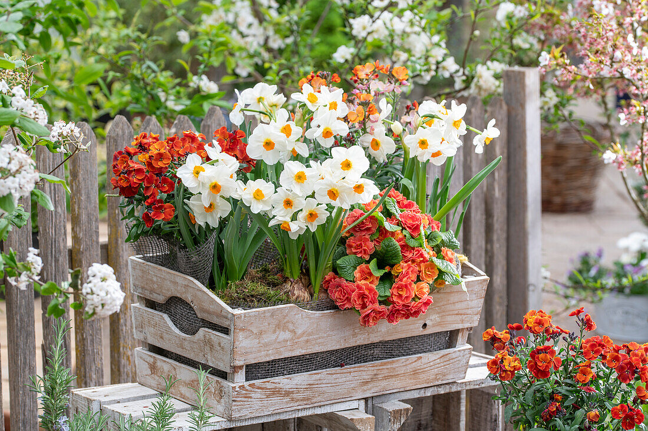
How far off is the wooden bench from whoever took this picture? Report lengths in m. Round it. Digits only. 1.4
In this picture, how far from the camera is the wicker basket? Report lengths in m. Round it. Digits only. 4.5
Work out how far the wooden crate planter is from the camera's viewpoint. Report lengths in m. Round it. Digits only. 1.3
